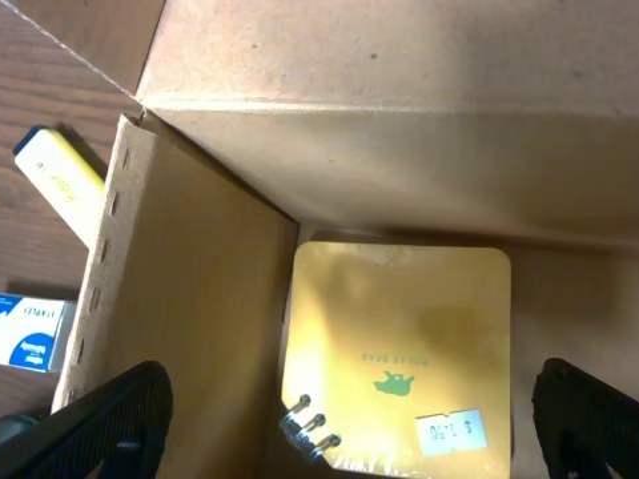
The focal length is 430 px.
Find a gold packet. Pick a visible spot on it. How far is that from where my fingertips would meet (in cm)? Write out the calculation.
Where the fingertips would meet: pixel (345, 396), depth ≈ 9.5 cm
Gold packet: pixel (400, 353), depth ≈ 15.6 cm
Ahead = object depth - fingertip depth = 15.6 - 9.5 = 6.1 cm
Right of the fingertips ≈ 2.0 cm
Down from the fingertips ≈ 0.7 cm
Distance = √(ahead² + right² + down²) = √(6.1² + 2.0² + 0.7²) = 6.5 cm
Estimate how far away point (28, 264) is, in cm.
21.7
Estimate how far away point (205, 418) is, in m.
0.127
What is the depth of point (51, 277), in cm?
21.2
